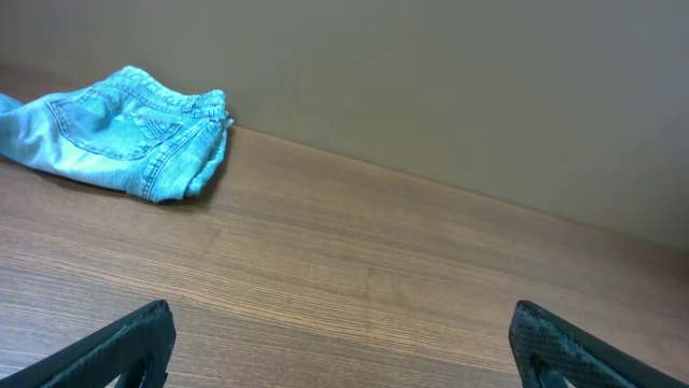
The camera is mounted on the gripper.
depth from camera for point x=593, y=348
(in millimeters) ~67 mm
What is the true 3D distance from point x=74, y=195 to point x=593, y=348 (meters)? ~0.422 m
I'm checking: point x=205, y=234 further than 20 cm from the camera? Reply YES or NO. YES
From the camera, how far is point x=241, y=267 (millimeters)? ~333 mm
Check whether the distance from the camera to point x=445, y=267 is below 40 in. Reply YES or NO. YES
